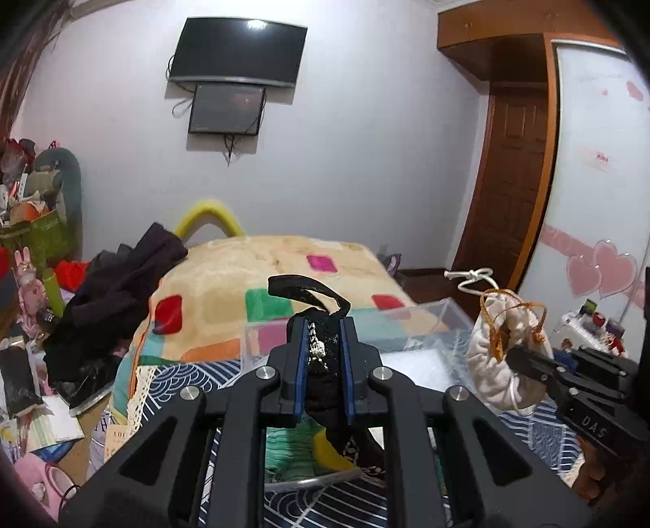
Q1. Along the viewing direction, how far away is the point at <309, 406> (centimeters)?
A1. 10.2 cm

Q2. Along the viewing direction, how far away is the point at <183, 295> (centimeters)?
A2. 49.5 cm

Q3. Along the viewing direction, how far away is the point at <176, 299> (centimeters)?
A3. 48.5 cm

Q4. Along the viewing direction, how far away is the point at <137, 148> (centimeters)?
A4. 101.8 cm

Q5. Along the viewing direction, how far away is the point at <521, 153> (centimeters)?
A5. 140.7 cm

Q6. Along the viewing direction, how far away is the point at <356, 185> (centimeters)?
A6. 164.4 cm

